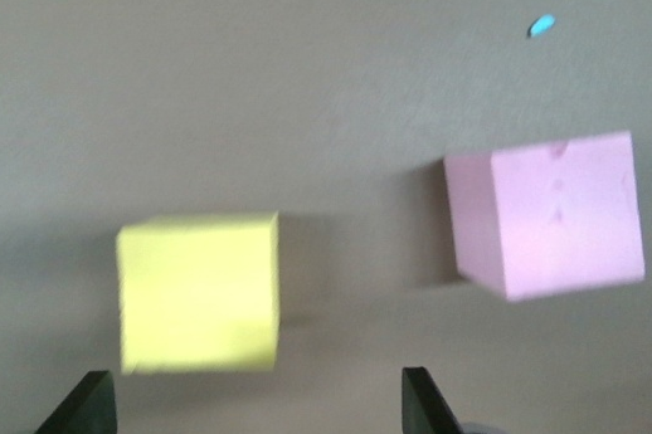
[request] If the end effector should aim straight at the tiny blue crumb, what in-plane move is needed?
a: left: 0.145m, then up: 0.140m b: right: 0.145m, then down: 0.140m c: right: 0.145m, then up: 0.140m d: left: 0.145m, then down: 0.140m
[reply] c
[request] how far do the fingers have to go forward to get to the yellow-green block seen at (198, 276)
a: 0.018m b: 0.038m
[reply] b
[request] Find how much the pink block seen at (545, 214) is above or below the end effector axis, per the wrist camera.
a: up: 0.048m b: down: 0.048m
[reply] a
[request] In which lateral direction, left or right, does the pink block seen at (545, 214) sit relative to the gripper?
a: left b: right
[reply] b
[request] What lateral correction lines the TCP up with the yellow-green block seen at (198, 276)?
a: left: 0.027m b: right: 0.027m
[reply] a
